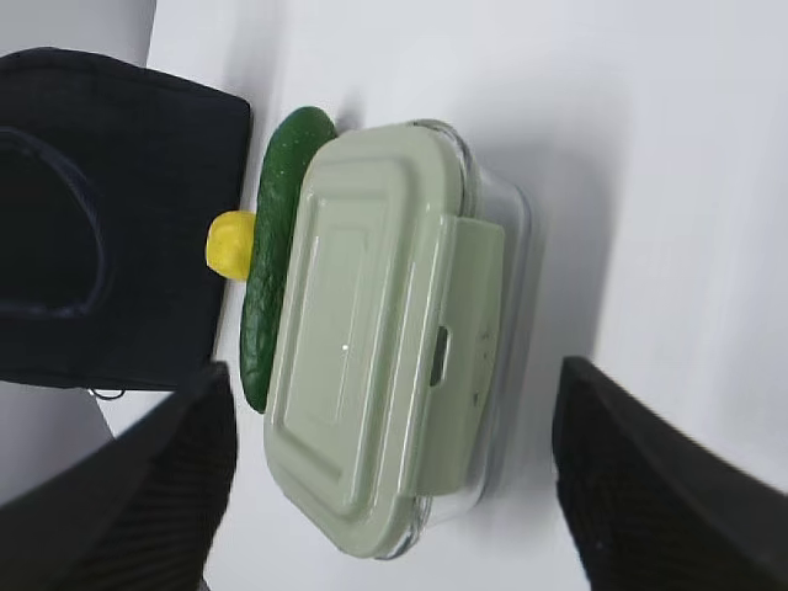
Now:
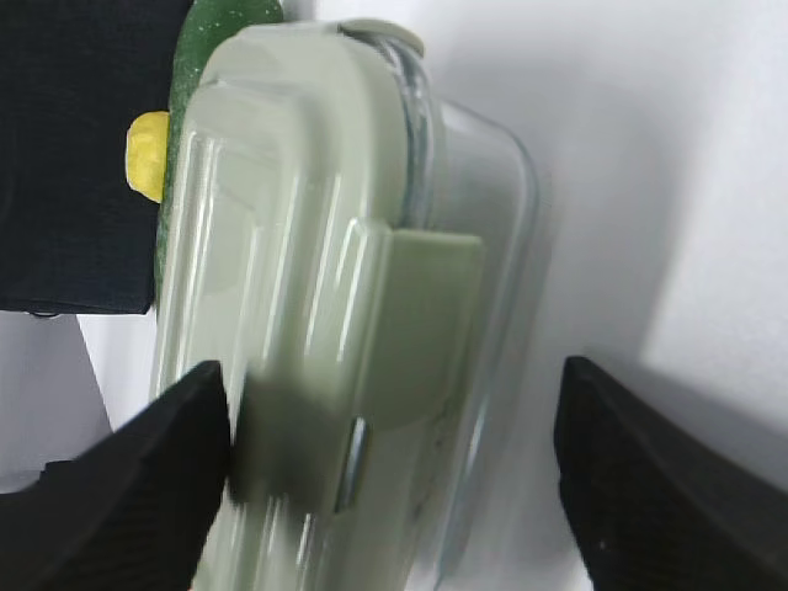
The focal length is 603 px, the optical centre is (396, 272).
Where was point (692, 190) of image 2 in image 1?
[623, 193]
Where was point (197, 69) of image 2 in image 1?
[283, 171]
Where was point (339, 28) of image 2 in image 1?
[413, 123]
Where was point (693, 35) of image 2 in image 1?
[613, 115]
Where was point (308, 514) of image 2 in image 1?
[421, 388]
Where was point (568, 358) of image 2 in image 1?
on the gripper
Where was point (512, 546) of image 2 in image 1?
[542, 441]
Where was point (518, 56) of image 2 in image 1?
[517, 138]
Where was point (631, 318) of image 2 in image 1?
[599, 271]
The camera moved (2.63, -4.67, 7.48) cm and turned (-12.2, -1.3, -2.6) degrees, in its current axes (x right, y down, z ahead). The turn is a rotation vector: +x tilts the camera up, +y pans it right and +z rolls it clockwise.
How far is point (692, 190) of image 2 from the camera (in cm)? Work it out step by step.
Same point in image 1: (623, 193)
Lens distortion: small
Without the rotation = (623, 193) rotated by (12.2, 1.3, 2.6) degrees = (658, 67)
Parallax in y = 67 - 190 = -123 px
Pixels from centre = 67 - 272 = -205 px
Depth = (focal length * move down - pixels from centre * move ahead) / parallax = (603 * (-4.67) - (-205) * 7.48) / (-123) = (-2816.01 - (-1533.4)) / (-123) = -1282.61 / (-123) = 10.4 cm
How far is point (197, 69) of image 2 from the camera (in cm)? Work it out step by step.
Same point in image 1: (283, 171)
Lens distortion: small
Without the rotation = (283, 171) rotated by (12.2, 1.3, 2.6) degrees = (299, 28)
Parallax in x = 299 - 197 = 102 px
Pixels from centre = 299 - 396 = -97 px
Depth = (focal length * move right - pixels from centre * move ahead) / parallax = (603 * 2.63 - (-97) * 7.48) / 102 = (1585.89 - (-725.56)) / 102 = 2311.45 / 102 = 22.7 cm
